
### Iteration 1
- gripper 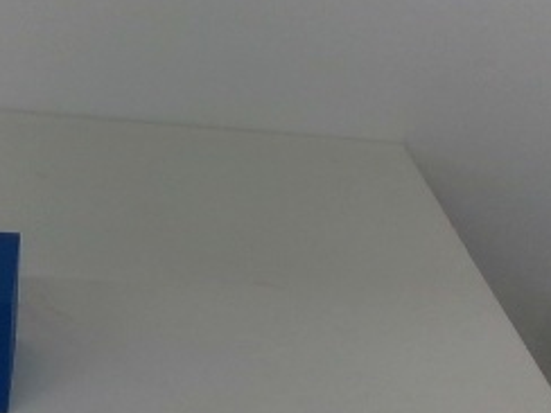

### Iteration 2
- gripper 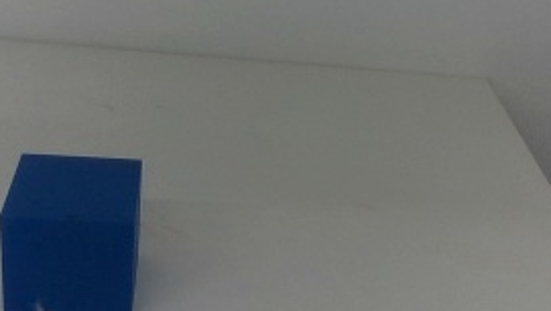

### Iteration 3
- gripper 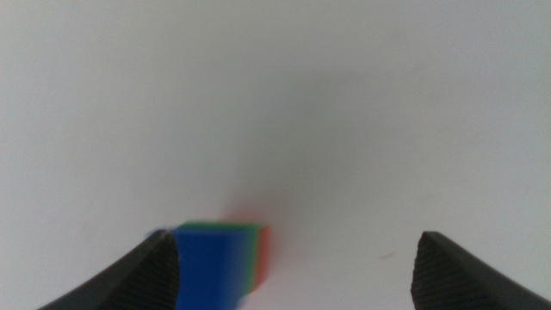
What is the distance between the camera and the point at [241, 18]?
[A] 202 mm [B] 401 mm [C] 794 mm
[B]
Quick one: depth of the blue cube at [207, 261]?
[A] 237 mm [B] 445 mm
[A]
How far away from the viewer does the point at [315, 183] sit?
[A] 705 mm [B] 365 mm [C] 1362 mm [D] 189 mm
[B]
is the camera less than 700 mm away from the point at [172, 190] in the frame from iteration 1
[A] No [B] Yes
[B]
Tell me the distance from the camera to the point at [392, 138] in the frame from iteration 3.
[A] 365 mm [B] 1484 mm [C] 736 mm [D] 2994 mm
[A]
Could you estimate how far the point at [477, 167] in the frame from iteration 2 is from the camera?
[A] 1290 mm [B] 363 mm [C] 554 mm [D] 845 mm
[C]
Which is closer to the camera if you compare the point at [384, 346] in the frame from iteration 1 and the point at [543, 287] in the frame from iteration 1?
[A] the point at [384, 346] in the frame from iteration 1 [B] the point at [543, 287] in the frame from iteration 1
[A]
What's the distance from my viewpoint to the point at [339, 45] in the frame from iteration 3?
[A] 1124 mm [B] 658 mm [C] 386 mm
[C]
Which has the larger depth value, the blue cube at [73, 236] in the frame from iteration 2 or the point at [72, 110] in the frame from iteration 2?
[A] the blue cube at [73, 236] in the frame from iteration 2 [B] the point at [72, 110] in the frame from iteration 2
[B]
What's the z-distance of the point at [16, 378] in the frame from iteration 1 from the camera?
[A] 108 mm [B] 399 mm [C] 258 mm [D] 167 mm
[B]
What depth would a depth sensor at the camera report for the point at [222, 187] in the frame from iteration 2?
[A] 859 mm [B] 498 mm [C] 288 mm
[B]
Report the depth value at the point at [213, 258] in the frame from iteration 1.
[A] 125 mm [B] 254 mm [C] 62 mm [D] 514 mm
[D]
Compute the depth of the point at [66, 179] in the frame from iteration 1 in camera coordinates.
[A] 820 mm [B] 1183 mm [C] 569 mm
[C]
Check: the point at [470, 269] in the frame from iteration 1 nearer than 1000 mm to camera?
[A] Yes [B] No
[A]
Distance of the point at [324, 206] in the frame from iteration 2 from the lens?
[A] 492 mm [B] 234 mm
[A]
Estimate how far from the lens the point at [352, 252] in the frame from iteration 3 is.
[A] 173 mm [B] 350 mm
[B]
